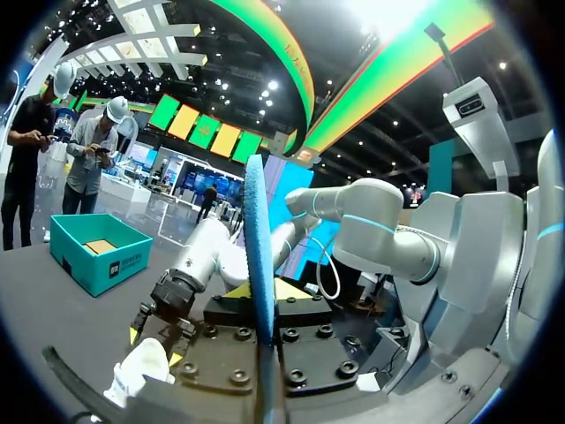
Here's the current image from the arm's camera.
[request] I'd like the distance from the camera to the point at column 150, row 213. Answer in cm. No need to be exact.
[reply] roughly 423 centimetres
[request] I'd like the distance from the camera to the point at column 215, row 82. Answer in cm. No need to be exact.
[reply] roughly 476 centimetres
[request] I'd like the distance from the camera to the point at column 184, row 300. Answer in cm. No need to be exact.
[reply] roughly 29 centimetres
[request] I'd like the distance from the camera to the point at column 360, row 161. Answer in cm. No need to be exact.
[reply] roughly 667 centimetres
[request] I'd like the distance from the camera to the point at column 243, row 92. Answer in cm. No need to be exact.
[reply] roughly 498 centimetres
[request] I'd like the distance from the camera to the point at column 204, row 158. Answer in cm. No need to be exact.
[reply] roughly 632 centimetres
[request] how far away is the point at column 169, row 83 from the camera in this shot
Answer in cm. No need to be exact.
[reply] roughly 477 centimetres
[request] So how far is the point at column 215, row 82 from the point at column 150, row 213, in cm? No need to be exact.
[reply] roughly 448 centimetres
